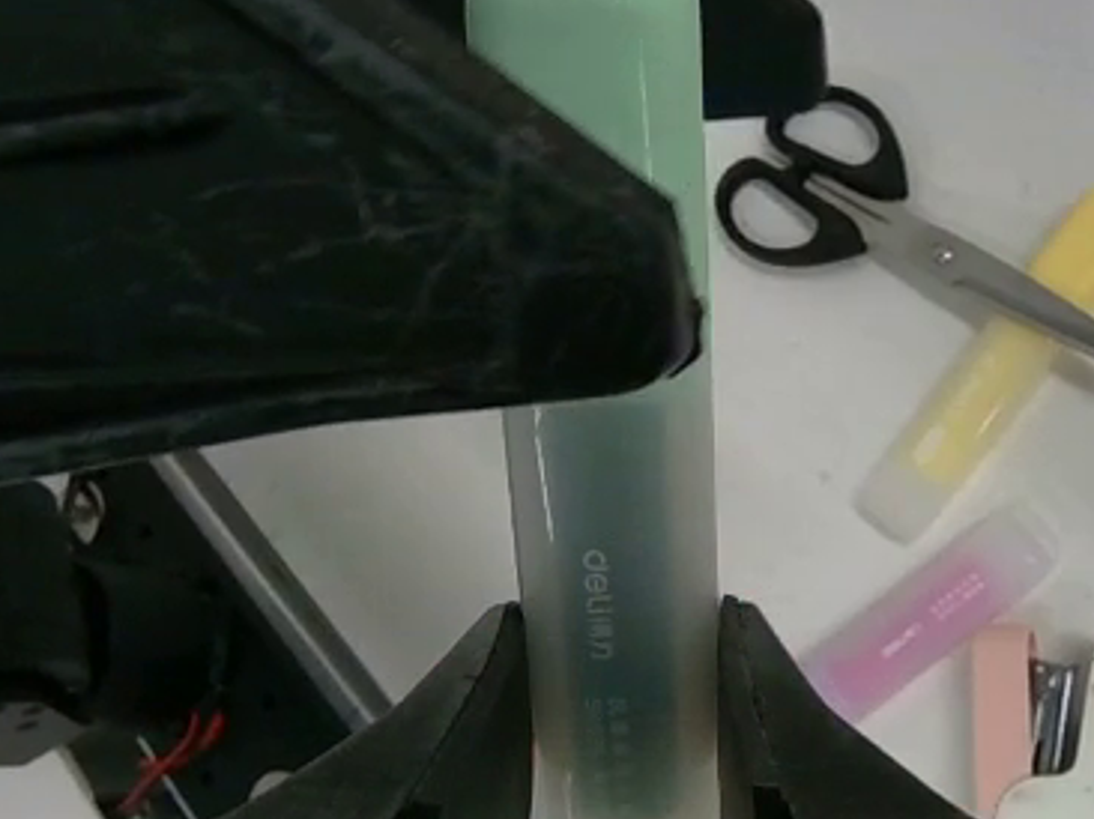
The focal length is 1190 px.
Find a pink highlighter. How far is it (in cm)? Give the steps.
Position in the image: (975, 581)
Opposite edges: (905, 576), (960, 647)
Size in pixels = sqrt((960 - 905)^2 + (647 - 576)^2) = 90 px
True size: about 2.6 cm
Distance = focal length * true size / size in pixels = 1190 * 2.6 / 90 = 34.4 cm
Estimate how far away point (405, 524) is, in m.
0.44
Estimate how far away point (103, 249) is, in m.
0.09
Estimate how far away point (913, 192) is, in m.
0.39
